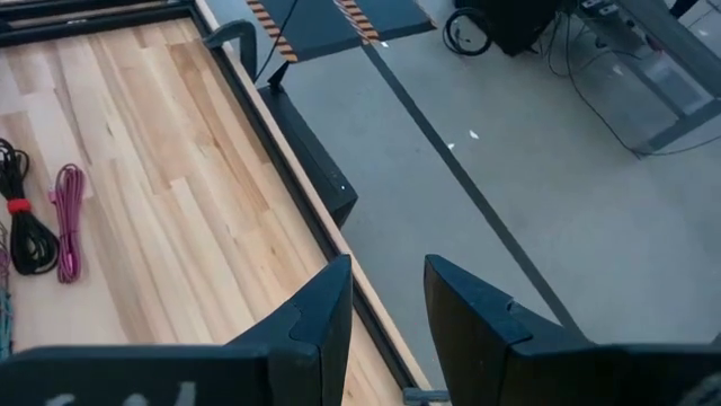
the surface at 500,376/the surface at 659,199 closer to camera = the surface at 500,376
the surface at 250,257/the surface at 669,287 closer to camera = the surface at 250,257
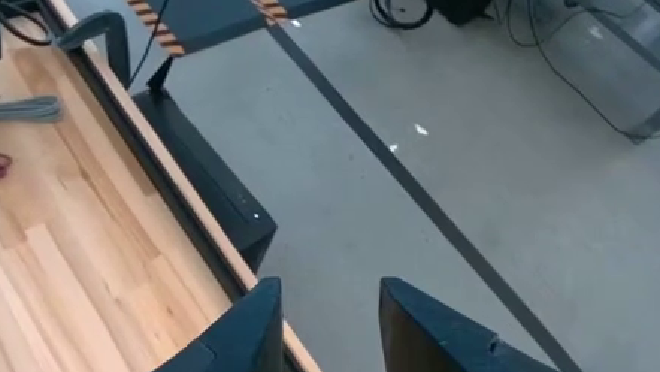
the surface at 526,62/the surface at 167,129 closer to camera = the surface at 167,129
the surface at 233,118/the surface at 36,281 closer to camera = the surface at 36,281
